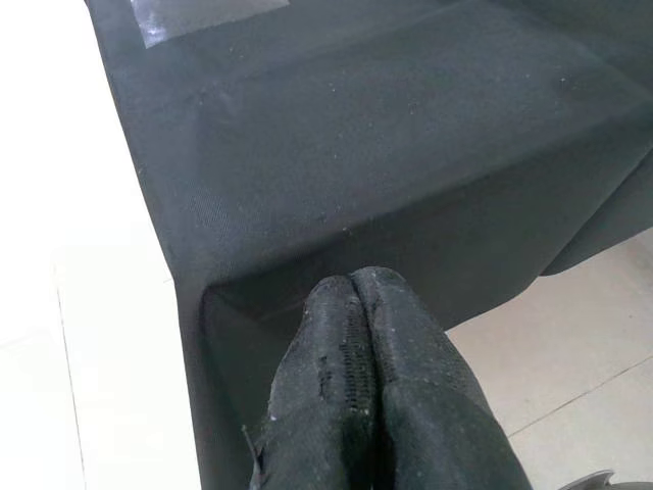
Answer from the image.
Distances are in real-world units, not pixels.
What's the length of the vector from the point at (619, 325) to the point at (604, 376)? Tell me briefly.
Close to 117mm.
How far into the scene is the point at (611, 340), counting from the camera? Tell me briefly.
About 824mm from the camera.
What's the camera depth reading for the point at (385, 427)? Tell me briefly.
Approximately 54mm.
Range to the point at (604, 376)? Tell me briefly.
Depth: 793mm.
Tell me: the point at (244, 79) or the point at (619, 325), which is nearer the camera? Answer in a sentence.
The closer one is the point at (244, 79).
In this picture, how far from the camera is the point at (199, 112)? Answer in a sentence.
It's about 178mm away.
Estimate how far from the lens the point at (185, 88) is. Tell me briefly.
187mm.
